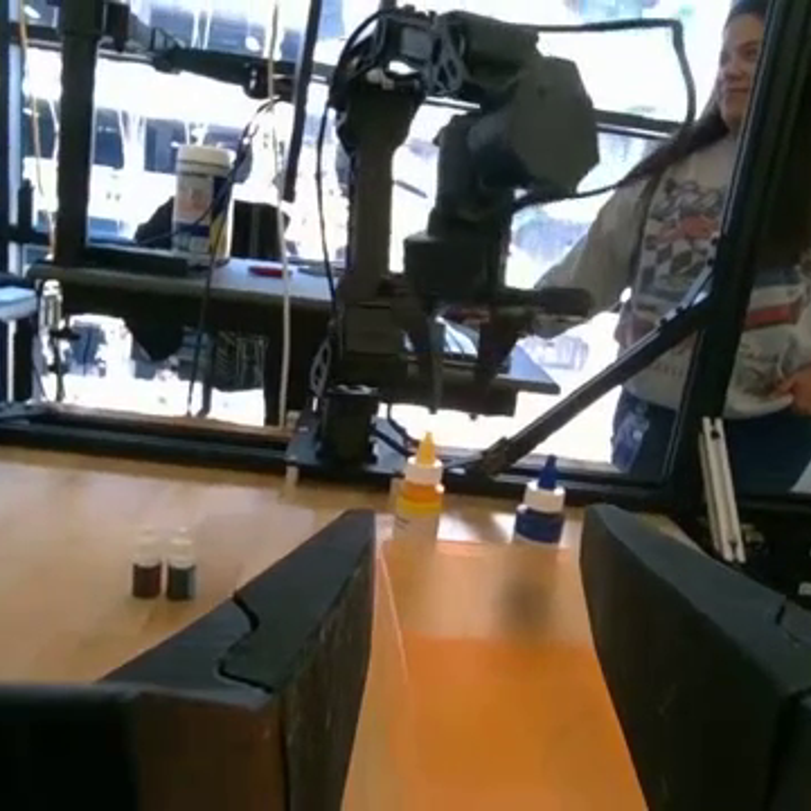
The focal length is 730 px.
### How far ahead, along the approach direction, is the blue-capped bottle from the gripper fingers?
0.372 m

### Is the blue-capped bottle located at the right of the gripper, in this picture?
yes

